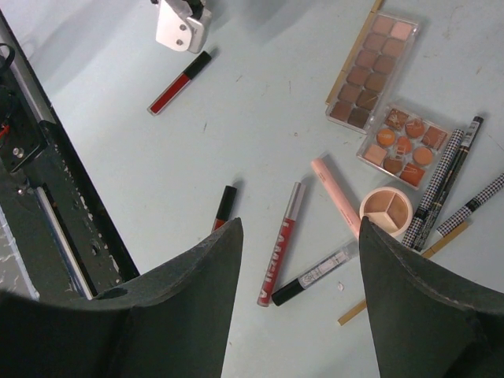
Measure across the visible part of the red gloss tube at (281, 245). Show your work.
Real size ≈ 13.2 cm
Endpoints: (262, 305), (301, 183)
Apparent size = √((301 - 262)² + (305 - 183)²) = 128 px
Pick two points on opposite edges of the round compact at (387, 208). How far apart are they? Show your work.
Real size ≈ 4.8 cm
Endpoints: (365, 196), (411, 221)
Apparent size = √((411 - 365)² + (221 - 196)²) = 52 px
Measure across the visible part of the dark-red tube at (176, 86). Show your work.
Real size ≈ 10.5 cm
Endpoints: (151, 113), (209, 53)
Apparent size = √((209 - 151)² + (113 - 53)²) = 83 px
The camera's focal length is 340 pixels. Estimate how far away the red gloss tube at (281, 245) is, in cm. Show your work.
Distance = focal length · real size / apparent size = 340 · 13.2 / 128 = 35.1 cm
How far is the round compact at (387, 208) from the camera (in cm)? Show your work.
Distance = focal length · real size / apparent size = 340 · 4.8 / 52 = 31.4 cm
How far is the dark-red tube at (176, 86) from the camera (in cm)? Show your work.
Distance = focal length · real size / apparent size = 340 · 10.5 / 83 = 43.0 cm
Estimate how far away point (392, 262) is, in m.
0.10
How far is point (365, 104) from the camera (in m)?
0.36
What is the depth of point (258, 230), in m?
0.37
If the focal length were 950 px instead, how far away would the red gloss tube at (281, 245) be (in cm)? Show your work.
Distance = focal length · real size / apparent size = 950 · 13.2 / 128 = 98.0 cm
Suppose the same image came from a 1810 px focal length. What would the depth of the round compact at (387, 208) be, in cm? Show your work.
Distance = focal length · real size / apparent size = 1810 · 4.8 / 52 = 167.1 cm
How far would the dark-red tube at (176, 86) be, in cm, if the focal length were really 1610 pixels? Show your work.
Distance = focal length · real size / apparent size = 1610 · 10.5 / 83 = 203.7 cm
